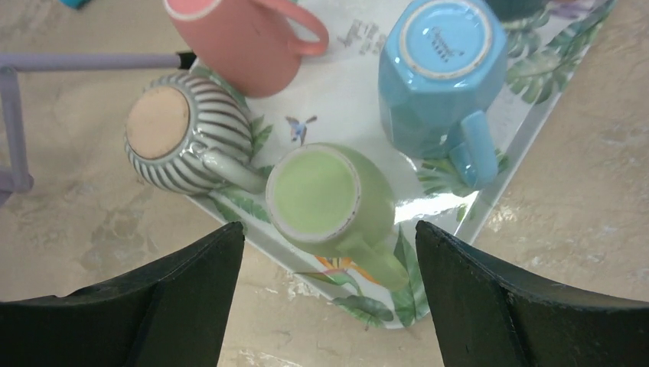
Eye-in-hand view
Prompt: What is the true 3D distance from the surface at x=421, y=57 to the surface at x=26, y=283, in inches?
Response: About 18.2 inches apart.

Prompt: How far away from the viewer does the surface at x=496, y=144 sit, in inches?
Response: About 10.4 inches from the camera.

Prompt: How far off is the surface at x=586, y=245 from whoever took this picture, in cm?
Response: Estimated at 24.5 centimetres.

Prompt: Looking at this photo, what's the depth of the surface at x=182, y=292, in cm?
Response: 9.3 centimetres from the camera.

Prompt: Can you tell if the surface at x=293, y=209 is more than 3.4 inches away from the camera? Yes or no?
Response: Yes.

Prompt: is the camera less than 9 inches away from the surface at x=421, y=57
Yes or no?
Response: Yes.

